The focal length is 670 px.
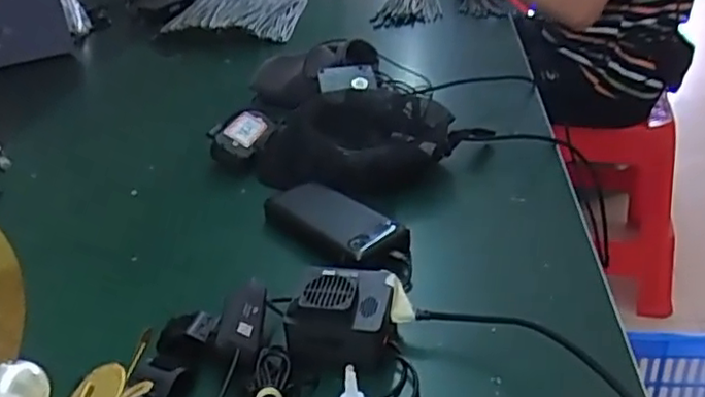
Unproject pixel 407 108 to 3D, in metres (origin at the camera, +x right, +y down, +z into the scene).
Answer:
(0.073, -0.119, 0.881)

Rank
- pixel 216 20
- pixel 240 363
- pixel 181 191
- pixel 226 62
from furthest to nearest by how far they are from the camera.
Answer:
pixel 216 20 > pixel 226 62 > pixel 181 191 > pixel 240 363

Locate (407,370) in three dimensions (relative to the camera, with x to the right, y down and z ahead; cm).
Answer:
(4.3, 13.3, 52.3)

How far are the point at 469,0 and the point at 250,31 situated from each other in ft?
1.517

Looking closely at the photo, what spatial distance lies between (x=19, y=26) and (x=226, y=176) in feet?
1.934

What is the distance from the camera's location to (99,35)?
51.67 inches

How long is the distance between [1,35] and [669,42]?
49.74 inches

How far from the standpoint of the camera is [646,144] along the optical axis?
4.856 ft

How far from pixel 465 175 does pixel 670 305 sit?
108.0 centimetres

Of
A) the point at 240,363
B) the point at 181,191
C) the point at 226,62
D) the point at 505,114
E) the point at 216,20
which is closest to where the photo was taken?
the point at 240,363

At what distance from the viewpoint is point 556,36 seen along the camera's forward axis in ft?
4.653

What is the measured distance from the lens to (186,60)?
45.27 inches

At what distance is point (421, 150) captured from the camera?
806 mm

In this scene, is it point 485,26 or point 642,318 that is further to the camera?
point 642,318

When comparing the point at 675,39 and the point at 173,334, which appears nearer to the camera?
the point at 173,334

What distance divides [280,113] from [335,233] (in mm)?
304

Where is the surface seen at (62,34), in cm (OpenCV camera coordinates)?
(-51.0, -28.9, 119.1)

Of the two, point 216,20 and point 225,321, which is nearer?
point 225,321

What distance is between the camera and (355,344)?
0.516 meters

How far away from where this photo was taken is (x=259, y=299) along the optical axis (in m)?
0.545

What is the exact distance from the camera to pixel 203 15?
1.260 meters

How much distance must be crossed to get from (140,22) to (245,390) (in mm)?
1026

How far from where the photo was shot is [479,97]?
957 millimetres
